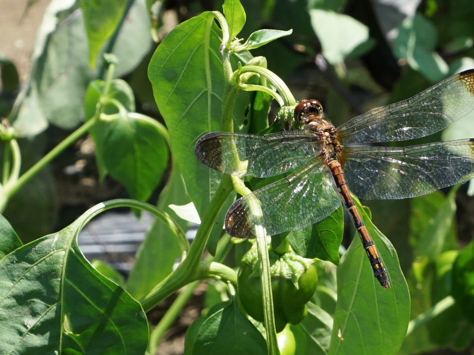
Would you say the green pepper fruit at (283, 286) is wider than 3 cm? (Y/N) N
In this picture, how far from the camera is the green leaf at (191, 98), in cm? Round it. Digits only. 16
